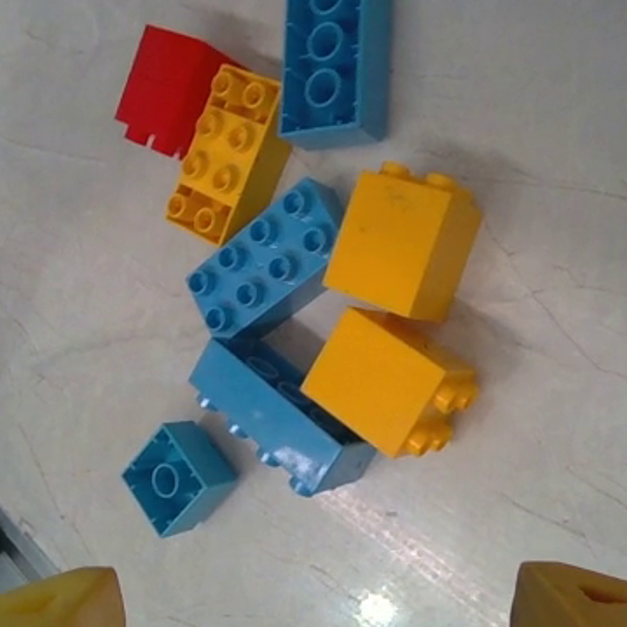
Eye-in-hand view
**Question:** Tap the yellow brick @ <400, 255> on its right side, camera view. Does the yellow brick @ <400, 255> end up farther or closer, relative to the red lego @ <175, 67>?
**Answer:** closer

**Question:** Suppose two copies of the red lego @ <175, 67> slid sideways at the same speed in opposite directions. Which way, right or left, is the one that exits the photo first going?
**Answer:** left

